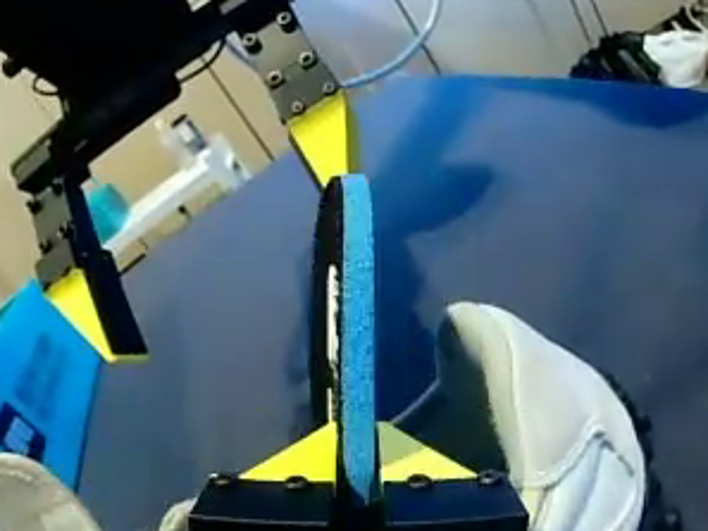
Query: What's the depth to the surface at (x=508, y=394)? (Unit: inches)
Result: 4.1 inches
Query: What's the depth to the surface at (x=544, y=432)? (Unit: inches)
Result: 3.9 inches
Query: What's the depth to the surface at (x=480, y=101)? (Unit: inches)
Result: 22.9 inches
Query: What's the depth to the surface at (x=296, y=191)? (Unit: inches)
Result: 26.9 inches
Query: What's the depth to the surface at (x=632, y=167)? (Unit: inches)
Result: 12.5 inches
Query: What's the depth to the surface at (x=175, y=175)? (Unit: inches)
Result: 74.2 inches
